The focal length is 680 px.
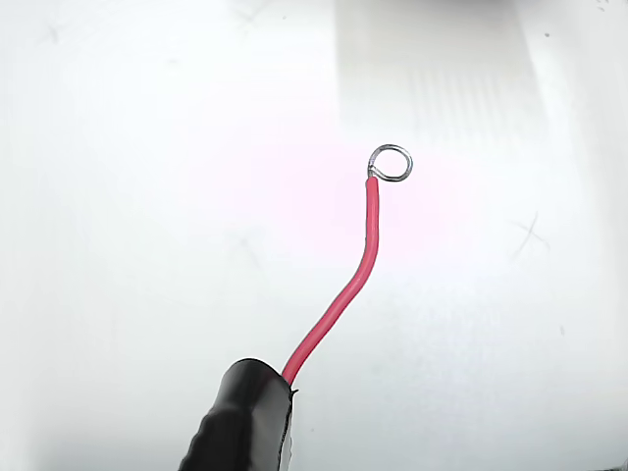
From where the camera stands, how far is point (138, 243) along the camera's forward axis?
0.255 meters

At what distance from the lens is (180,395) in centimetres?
23.0

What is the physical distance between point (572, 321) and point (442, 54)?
0.432ft

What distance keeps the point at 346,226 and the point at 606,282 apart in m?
0.104

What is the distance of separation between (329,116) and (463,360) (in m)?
0.114

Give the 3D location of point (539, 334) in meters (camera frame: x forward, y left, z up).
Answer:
(0.235, -0.075, -0.035)

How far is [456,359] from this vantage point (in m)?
0.232

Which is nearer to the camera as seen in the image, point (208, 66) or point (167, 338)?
point (167, 338)

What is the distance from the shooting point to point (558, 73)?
0.935 ft

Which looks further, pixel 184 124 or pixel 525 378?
pixel 184 124

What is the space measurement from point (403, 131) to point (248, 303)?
0.308 feet

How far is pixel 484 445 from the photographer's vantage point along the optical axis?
21.9 cm

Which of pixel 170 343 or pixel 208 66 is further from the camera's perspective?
pixel 208 66

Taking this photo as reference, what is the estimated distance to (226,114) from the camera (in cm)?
27.9

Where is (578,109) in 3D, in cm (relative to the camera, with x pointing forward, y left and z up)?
(27.6, -10.9, 5.7)

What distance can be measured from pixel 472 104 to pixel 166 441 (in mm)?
183

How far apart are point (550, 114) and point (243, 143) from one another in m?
0.131

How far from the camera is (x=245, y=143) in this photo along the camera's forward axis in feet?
0.894

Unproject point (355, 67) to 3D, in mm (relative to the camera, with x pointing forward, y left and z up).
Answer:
(288, -10, 75)

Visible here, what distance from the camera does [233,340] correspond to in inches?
9.36

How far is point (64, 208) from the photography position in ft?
0.863
